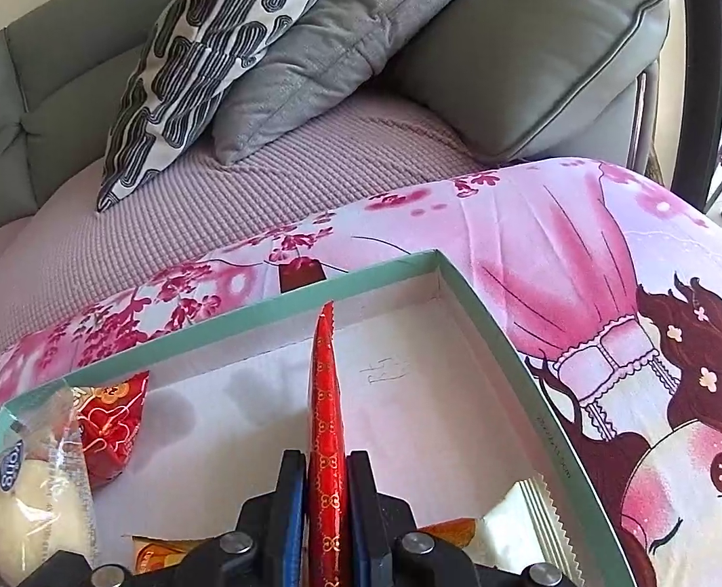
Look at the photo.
<question>Would you say the point at [225, 469] or the point at [352, 530] is farther from the camera?</question>
<answer>the point at [225, 469]</answer>
<question>Is distance camera to the flat red patterned packet at [327, 417] smaller than 20 cm?</question>
<answer>yes</answer>
<question>how far the flat red patterned packet at [327, 417] from the box at [510, 377]
Report lengths in cm.</question>
<answer>8.5 cm</answer>
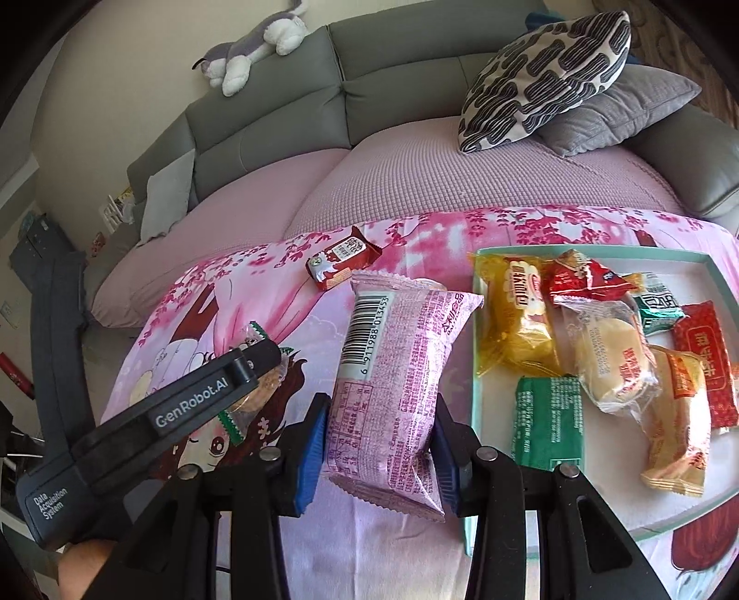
<question>Would you say the teal-rimmed tray at [475, 369] or the green pack at [547, 420] is farther from the camera?</question>
<answer>the teal-rimmed tray</answer>
<question>Is distance camera to the pink snack pack at [396, 369] smaller than 20 cm?</question>
<answer>yes</answer>
<question>how far the yellow pack at [517, 314] from the pink snack pack at [396, 369]
Report lengths in cm.</question>
<answer>9.9 cm</answer>
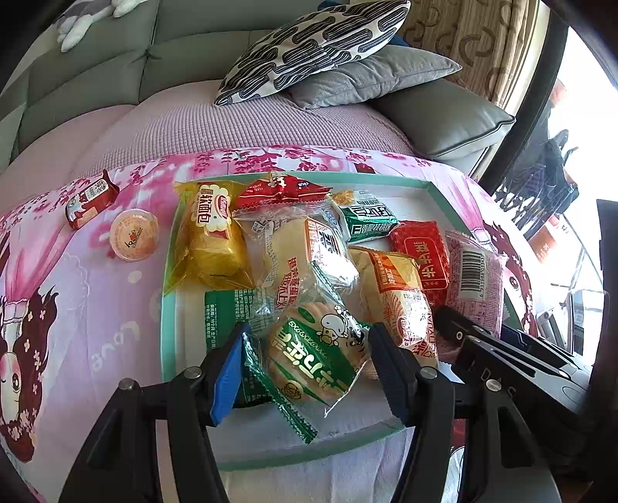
<question>Would you say the round jelly cup at [133, 234] or the green cracker packet at [313, 348] is farther from the camera?</question>
<answer>the round jelly cup</answer>
<question>Is distance camera to the point at [333, 283] smaller than 6 cm?</question>
<answer>no</answer>
<question>how far the teal-rimmed white tray at [167, 310] from the green cracker packet at [313, 348]
Report lengths in cm.</question>
<answer>9.8 cm</answer>
